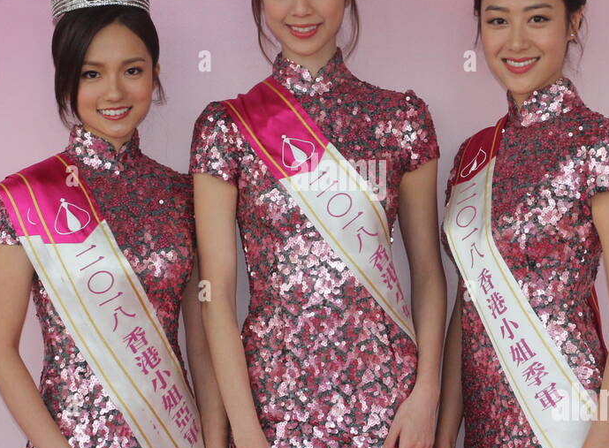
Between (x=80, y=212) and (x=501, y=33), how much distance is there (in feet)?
2.53

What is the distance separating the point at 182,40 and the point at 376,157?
2.26 ft

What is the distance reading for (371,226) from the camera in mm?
1859

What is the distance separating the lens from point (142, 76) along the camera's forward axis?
1984 mm

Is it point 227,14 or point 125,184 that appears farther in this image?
point 227,14

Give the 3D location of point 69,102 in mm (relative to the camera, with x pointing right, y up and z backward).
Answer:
(-419, 218, -2016)

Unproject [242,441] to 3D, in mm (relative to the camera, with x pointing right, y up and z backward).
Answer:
(-98, -345, -1787)

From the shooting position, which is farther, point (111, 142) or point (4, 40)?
point (4, 40)

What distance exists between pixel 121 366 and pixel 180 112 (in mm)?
687

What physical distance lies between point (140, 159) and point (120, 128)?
8 cm

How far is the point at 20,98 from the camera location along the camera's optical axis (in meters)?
2.40

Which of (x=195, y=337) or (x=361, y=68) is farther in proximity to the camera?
(x=361, y=68)

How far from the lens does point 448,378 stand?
6.49ft

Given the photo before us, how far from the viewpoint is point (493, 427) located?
1835mm

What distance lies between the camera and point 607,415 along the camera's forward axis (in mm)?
1758

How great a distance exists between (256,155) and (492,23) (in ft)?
1.50

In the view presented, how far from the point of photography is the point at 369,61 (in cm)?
237

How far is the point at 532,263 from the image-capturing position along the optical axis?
181 cm

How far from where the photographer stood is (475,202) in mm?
1892

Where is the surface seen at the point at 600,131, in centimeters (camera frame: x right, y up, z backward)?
(48, 15, -179)

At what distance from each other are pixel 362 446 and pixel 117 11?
2.82 ft
